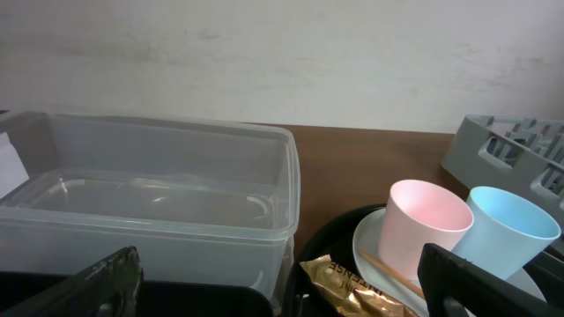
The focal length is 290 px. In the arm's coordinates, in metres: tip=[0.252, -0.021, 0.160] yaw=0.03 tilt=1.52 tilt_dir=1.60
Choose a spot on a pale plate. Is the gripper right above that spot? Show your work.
Pale plate: pixel (368, 246)
Going straight down, the gripper lands: below the picture
Offset right in the picture ≈ 0.122 m
Offset up in the picture ≈ 0.177 m
Picture right, in the arm's axes = (cos(yaw), sin(yaw)) = (cos(0.03), sin(0.03)) = (1.000, 0.030)
Picture up, in the arm's axes = (-sin(yaw), cos(yaw)) = (-0.030, 1.000)
Move = offset right × picture right + offset up × picture up = 0.122 × (1.000, 0.030) + 0.177 × (-0.030, 1.000) = (0.117, 0.181) m
Target = tip + move = (0.252, -0.021) + (0.117, 0.181) = (0.369, 0.160) m
Length of the move = √(0.117² + 0.181²) = 0.216 m
Lined up (within 0.02 m)? 0.216 ≥ 0.02, so no
